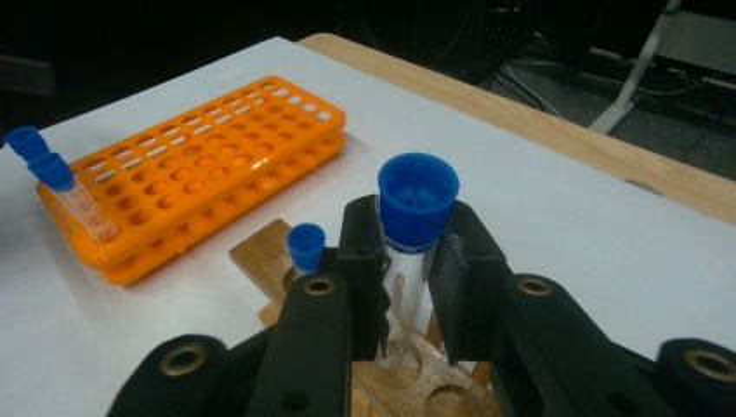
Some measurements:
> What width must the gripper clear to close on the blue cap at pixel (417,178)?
0.5 inches
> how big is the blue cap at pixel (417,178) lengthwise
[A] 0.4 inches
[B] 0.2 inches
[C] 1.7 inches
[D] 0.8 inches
[D]
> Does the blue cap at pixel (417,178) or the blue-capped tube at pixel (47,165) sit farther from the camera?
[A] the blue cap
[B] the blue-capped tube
[B]
